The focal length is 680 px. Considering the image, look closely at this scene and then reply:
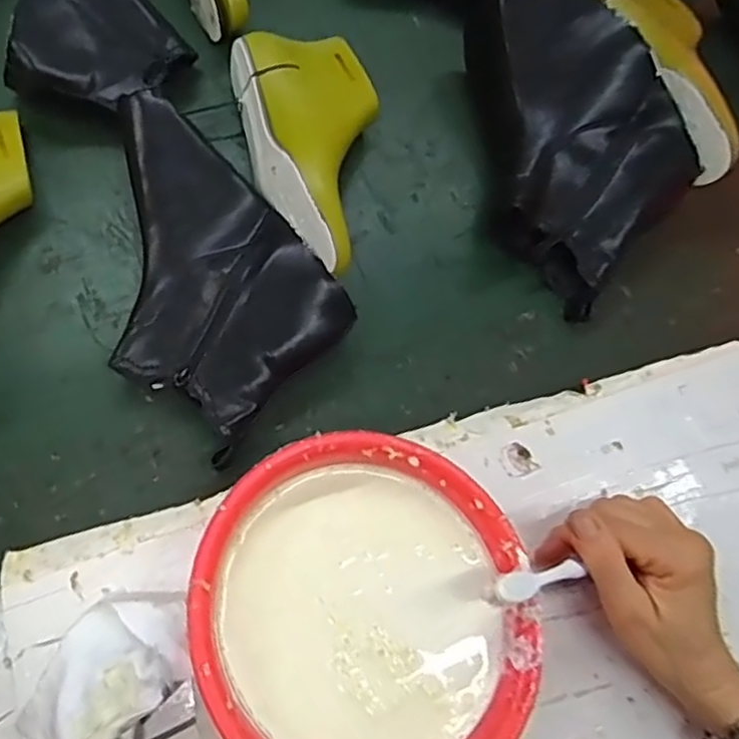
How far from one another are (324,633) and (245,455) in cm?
14.7

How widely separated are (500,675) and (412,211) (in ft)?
1.189

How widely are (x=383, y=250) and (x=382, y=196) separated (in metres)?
0.055

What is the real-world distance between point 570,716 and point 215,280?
0.374 meters

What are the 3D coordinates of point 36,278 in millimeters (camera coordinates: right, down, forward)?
(-279, -77, 528)

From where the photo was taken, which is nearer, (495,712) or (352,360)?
(495,712)

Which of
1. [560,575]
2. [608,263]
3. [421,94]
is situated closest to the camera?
[560,575]

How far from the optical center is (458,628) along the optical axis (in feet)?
1.398

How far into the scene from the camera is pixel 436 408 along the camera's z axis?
54.6 centimetres

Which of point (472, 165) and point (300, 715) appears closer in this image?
point (300, 715)

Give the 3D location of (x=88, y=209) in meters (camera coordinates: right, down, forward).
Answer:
(-0.247, -0.141, 0.555)

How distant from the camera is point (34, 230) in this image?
1.773 feet

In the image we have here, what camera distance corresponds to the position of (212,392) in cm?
48.7

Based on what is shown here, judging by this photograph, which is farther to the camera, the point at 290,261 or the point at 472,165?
the point at 472,165

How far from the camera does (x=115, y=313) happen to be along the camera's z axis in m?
0.527

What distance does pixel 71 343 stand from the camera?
0.515 m

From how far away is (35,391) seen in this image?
19.70 inches

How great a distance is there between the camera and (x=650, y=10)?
0.657 meters

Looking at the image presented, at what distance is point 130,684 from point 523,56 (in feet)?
1.847

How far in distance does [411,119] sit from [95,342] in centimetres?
35.7

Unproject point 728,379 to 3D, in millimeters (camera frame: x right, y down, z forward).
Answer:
(262, 3, 560)

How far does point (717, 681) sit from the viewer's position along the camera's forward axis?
45.1 centimetres

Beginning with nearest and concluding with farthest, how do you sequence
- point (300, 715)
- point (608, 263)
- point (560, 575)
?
1. point (300, 715)
2. point (560, 575)
3. point (608, 263)
